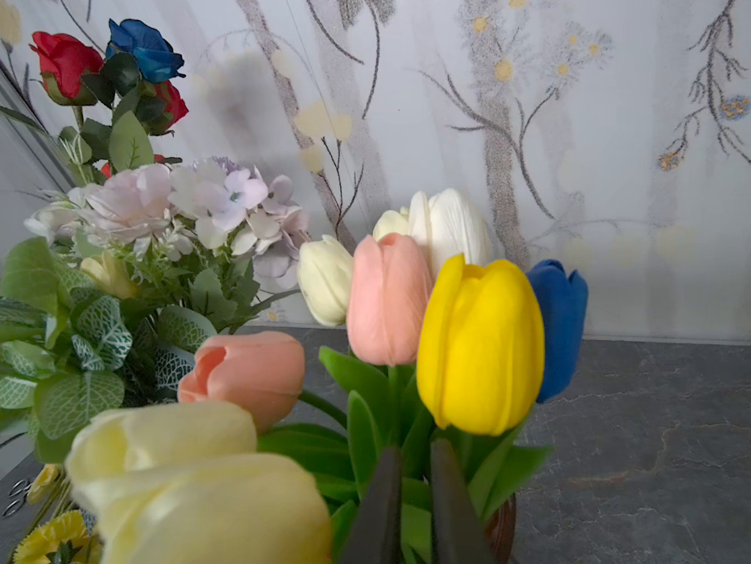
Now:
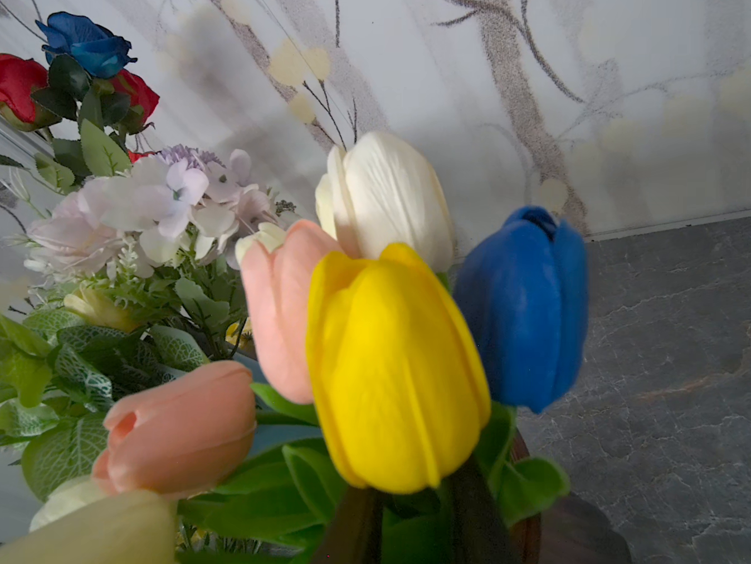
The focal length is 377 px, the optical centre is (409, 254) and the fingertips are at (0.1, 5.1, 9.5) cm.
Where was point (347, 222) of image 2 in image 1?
[424, 243]
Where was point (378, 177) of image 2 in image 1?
[453, 218]
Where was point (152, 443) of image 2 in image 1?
[240, 373]
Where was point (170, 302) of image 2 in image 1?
[176, 291]
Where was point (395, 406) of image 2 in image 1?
[497, 360]
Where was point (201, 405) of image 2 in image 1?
[274, 357]
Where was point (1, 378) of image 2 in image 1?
[47, 309]
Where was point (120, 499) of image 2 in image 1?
[223, 403]
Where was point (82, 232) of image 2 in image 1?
[133, 205]
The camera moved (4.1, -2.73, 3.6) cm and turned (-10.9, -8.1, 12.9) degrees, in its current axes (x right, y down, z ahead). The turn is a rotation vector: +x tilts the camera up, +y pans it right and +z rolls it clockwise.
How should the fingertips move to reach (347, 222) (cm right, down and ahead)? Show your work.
Same point in image 1: (424, 243)
Lens distortion: small
Corrected for the turn = (424, 243) rotated by (10.9, 8.1, -12.9) degrees = (468, 160)
Parallax in x = 468 − 347 = 121 px
Pixels from centre = 468 − 409 = 59 px
Depth = (focal length × move right − pixels from centre × move ahead) / parallax = (377 × 4.1 − 59 × 3.6) / 121 = (1545.7 − 212.4) / 121 = 1333.3 / 121 = 11.0 cm
Right of the camera = (x − centre x) × depth / focal length = (347 − 409) × 11.0 / 377 = -1.8 cm
Down from the camera = (y − centre y) × depth / focal length = (222 − 254) × 11.0 / 377 = -0.9 cm
From the fingertips = (right, down, depth) − fingertips = (-1.8, -0.9, 11.0) − (0.1, 5.1, 9.5) = (-1.9, -6.0, 1.5) cm
Between the fingers? no
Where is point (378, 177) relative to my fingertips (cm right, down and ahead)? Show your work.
Same point in image 1: (453, 218)
Lens distortion: small
Corrected for the turn = (453, 218) rotated by (10.9, 8.1, -12.9) degrees = (493, 126)
Parallax in x = 493 − 378 = 115 px
Pixels from centre = 493 − 409 = 84 px
Depth = (focal length × move right − pixels from centre × move ahead) / parallax = (377 × 4.1 − 84 × 3.6) / 115 = (1545.7 − 302.4) / 115 = 1243.3 / 115 = 10.8 cm
Right of the camera = (x − centre x) × depth / focal length = (378 − 409) × 10.8 / 377 = -0.9 cm
Down from the camera = (y − centre y) × depth / focal length = (177 − 254) × 10.8 / 377 = -2.2 cm
From the fingertips = (right, down, depth) − fingertips = (-0.9, -2.2, 10.8) − (0.1, 5.1, 9.5) = (-1.0, -7.3, 1.3) cm
Between the fingers? no
